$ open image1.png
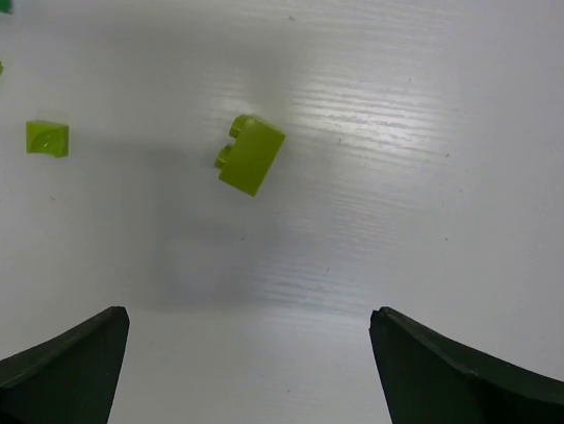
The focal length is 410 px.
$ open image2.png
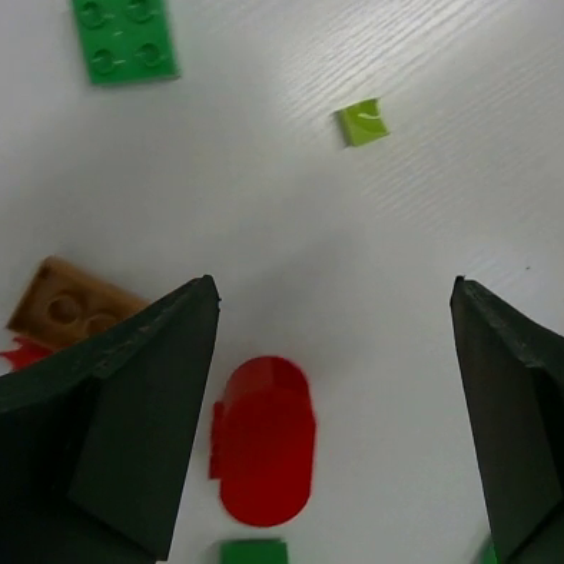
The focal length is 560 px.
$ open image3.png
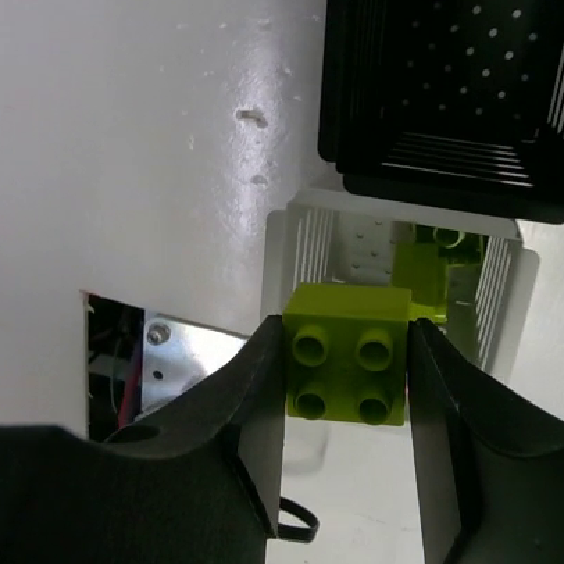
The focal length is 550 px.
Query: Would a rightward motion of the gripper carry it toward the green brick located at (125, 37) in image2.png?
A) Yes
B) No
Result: B) No
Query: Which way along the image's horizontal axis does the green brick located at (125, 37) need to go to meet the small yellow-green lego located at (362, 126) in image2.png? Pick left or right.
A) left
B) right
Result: B) right
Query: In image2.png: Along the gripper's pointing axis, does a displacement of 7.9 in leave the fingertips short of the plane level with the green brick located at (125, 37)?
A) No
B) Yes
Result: A) No
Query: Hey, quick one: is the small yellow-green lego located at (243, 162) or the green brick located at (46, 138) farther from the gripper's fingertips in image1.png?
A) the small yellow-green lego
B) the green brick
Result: B) the green brick
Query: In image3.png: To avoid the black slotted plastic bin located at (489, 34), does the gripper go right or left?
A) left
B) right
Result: A) left
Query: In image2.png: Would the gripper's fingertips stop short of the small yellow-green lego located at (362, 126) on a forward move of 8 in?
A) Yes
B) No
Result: B) No
